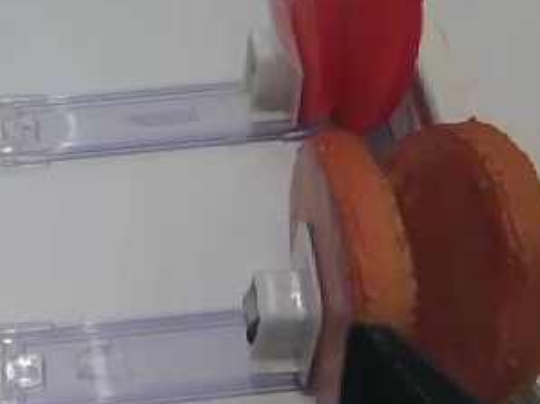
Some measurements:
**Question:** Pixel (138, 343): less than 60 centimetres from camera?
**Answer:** Yep

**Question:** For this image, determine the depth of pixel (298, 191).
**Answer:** 31.3 centimetres

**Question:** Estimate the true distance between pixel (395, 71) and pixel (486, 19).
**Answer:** 12.3 centimetres

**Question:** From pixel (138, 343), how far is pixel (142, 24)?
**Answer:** 16.7 centimetres

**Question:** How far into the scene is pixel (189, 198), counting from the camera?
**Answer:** 37.4 centimetres

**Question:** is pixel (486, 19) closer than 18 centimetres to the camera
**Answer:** Nope

